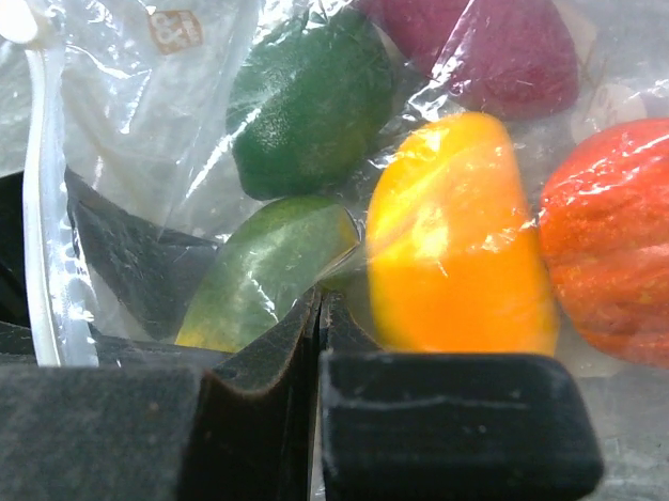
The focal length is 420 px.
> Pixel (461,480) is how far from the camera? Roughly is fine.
1 inch
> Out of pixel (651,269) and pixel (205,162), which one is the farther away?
pixel (205,162)
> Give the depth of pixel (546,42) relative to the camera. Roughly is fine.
5 inches
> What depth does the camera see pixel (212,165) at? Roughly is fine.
9 inches
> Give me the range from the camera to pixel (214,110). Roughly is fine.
9 inches
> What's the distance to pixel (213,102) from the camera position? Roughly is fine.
10 inches
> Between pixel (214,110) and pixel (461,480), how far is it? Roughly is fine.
10 inches
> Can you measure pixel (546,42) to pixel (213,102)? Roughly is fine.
7 inches
